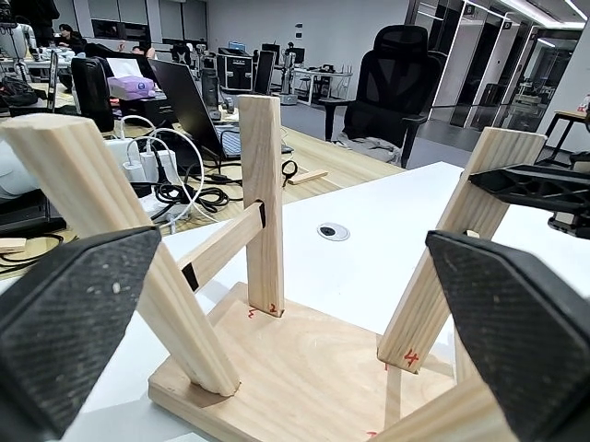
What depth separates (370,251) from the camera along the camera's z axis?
0.479 meters

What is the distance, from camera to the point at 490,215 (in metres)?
0.211

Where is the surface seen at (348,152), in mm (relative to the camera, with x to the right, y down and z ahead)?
(204, -279, 1020)

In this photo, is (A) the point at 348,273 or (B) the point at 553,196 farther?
(A) the point at 348,273

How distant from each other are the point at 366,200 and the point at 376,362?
1.503 ft

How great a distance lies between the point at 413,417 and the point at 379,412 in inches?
3.39

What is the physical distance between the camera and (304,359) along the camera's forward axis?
261mm

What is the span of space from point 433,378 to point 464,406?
0.122 meters

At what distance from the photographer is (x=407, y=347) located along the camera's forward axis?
227 mm

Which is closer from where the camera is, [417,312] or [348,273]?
[417,312]

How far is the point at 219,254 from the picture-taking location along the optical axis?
7.11 inches

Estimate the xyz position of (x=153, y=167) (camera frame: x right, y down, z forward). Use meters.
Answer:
(-0.258, -0.113, 0.518)

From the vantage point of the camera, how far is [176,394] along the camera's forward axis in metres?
0.223

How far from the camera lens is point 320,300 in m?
0.367

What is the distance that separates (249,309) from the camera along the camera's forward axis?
0.999ft

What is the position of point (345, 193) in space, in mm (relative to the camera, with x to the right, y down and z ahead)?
(128, -85, 683)

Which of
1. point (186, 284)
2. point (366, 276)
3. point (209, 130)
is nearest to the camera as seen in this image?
point (186, 284)

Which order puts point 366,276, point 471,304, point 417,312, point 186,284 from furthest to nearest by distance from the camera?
point 366,276
point 417,312
point 186,284
point 471,304

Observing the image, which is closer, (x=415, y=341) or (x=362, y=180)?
(x=415, y=341)

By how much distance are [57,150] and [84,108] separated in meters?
1.037

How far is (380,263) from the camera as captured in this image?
452 mm

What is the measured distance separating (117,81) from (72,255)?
118.0cm
